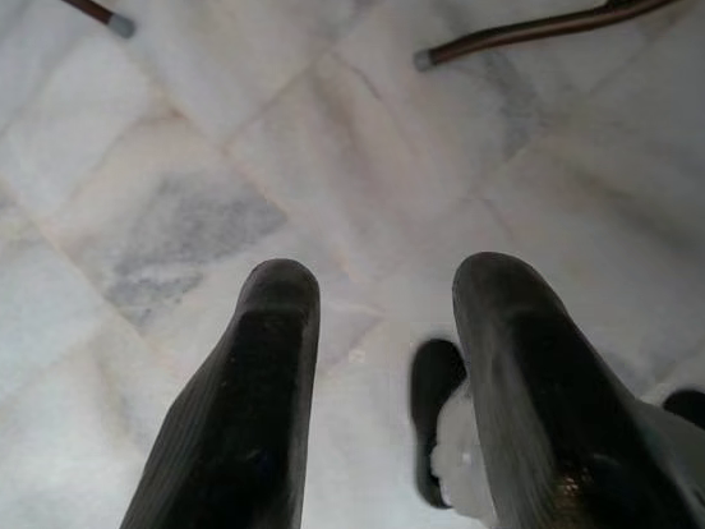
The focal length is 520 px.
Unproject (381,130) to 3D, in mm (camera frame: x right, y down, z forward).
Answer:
(35, -170, 657)

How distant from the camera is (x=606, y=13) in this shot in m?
0.54

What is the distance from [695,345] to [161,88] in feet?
2.42

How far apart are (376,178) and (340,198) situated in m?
0.05

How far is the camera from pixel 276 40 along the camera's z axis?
674mm

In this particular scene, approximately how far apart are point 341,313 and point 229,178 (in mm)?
225

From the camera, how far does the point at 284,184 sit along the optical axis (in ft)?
2.16

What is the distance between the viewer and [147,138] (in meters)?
0.68

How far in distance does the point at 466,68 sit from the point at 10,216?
0.63 metres

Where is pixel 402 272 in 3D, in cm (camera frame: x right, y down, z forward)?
(6.1, 0.9, 64.2)

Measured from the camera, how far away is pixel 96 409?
65.9 centimetres

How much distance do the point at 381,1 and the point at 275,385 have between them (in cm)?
70.3

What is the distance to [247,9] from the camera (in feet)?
2.23

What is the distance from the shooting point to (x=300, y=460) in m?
0.07

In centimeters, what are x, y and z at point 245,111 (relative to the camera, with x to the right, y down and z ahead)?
(-13.9, -19.8, 66.9)

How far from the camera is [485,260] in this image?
0.10 meters

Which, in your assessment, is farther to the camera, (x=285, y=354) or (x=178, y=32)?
(x=178, y=32)

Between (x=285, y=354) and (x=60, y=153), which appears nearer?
(x=285, y=354)

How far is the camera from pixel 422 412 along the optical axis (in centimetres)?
59.7

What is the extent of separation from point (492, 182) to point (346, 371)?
294 millimetres

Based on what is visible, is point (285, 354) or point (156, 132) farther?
point (156, 132)
